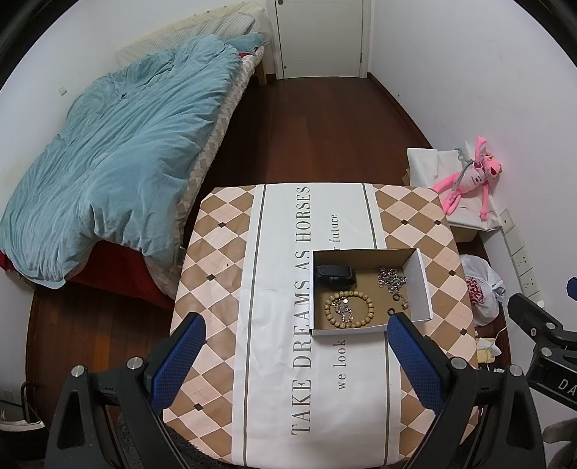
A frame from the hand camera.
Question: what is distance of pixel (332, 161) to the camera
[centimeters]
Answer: 123.6

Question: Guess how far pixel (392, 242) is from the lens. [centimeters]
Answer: 42.6

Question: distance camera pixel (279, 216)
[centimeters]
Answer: 48.3

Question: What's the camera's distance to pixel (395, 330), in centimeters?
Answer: 9.7

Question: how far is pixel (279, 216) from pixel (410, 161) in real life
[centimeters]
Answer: 79.1

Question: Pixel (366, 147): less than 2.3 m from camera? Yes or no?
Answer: Yes

